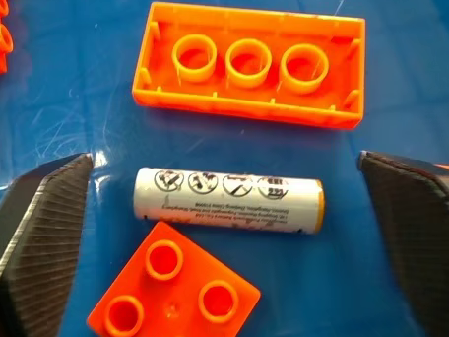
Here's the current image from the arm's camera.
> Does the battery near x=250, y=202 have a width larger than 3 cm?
nope
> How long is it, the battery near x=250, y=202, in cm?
It's 4.9 cm long.
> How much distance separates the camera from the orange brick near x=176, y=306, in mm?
Estimated at 93 mm.
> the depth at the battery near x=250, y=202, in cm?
That's 10.0 cm.
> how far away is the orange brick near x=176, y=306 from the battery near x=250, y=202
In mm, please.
About 31 mm.
